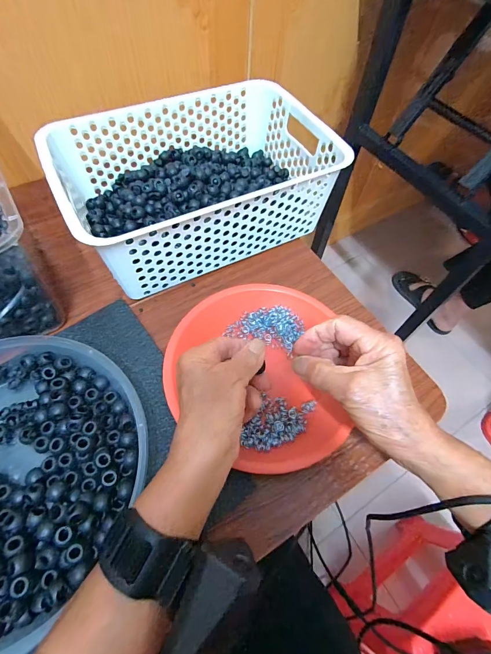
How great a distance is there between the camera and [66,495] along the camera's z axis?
260 mm

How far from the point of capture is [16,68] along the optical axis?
395 millimetres

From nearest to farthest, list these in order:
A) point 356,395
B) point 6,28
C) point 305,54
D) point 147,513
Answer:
point 147,513 → point 356,395 → point 6,28 → point 305,54

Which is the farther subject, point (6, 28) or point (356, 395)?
point (6, 28)

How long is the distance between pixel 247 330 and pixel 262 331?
16mm

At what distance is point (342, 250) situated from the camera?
1.188 meters

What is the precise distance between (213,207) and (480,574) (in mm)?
338

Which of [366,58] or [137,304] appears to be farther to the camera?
[366,58]

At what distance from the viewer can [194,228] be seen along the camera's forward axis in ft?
1.081

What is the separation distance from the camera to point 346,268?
1.103 m

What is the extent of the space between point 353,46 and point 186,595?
0.825 meters

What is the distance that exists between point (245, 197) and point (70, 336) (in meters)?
0.236

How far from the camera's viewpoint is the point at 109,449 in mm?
285

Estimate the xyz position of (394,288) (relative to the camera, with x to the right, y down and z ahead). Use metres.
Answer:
(0.506, -0.131, 1.103)

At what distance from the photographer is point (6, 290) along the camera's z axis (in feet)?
0.965

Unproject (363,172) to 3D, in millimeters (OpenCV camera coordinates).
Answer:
(349, -459, 960)

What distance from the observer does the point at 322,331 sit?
0.267m

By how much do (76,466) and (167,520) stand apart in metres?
0.129

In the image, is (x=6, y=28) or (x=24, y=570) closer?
(x=24, y=570)

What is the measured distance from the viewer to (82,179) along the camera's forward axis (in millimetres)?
418

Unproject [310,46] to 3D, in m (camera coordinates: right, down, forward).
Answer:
(0.112, -0.486, 0.560)

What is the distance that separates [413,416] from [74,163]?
1.497ft

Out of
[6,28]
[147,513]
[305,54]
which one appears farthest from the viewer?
[305,54]
